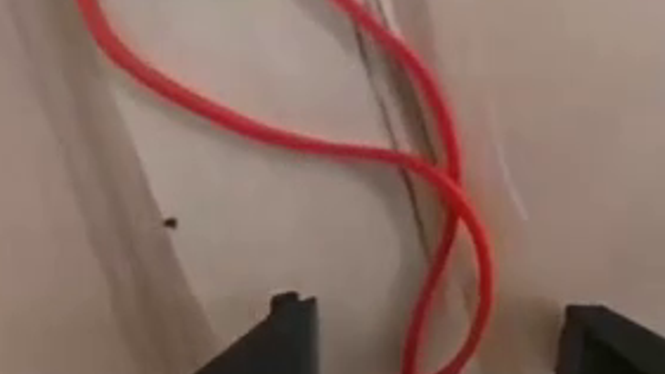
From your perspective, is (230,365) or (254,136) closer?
(230,365)

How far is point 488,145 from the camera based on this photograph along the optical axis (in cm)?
10.0

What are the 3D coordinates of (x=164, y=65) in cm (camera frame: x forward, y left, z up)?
(10.7, 2.3, 1.7)

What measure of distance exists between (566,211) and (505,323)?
0.017 metres

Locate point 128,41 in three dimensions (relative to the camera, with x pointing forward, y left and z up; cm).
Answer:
(10.7, 2.8, 2.0)

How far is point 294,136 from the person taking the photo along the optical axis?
104mm

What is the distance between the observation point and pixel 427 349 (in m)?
0.107

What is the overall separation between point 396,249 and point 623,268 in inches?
1.18

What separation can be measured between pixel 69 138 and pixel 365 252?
0.148 feet

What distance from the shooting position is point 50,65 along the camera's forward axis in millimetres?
110

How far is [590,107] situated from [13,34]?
0.261 ft

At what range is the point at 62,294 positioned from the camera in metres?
0.117

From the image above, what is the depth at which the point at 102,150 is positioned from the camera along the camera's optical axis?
0.365 feet

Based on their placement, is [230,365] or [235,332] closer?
[230,365]

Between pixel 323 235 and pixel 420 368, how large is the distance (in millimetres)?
23

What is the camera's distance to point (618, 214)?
0.321ft

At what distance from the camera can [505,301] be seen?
10.3 cm

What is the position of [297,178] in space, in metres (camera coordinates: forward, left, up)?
(0.106, 0.005, 0.001)

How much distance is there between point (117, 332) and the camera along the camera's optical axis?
116 millimetres

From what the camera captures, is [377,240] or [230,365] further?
[377,240]
